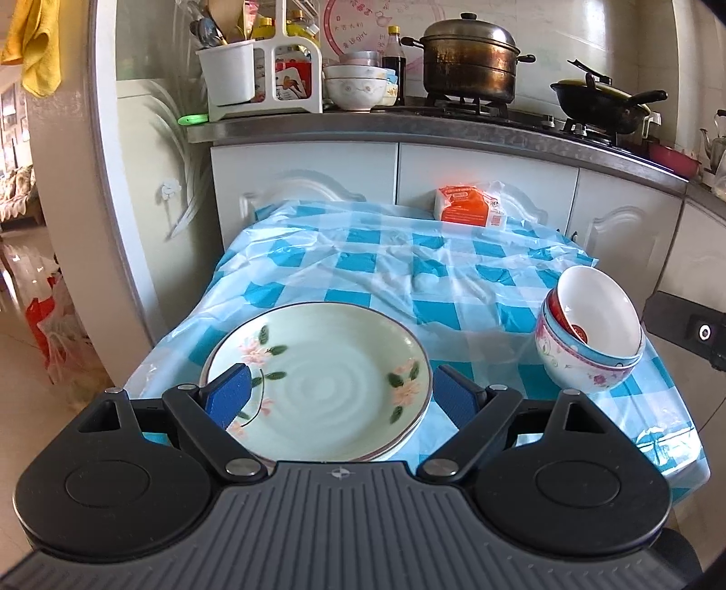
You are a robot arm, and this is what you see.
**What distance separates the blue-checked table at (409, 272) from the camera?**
The camera is separated from the blue-checked table at (409, 272) by 45cm.

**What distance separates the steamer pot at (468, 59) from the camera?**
The camera is separated from the steamer pot at (468, 59) by 61cm.

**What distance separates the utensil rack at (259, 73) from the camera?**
The camera is separated from the utensil rack at (259, 73) by 54cm.

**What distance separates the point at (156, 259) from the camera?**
The camera is separated from the point at (156, 259) by 62cm.

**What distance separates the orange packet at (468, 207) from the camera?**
The camera is separated from the orange packet at (468, 207) by 56cm.

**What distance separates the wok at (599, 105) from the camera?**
The camera is separated from the wok at (599, 105) by 58cm.

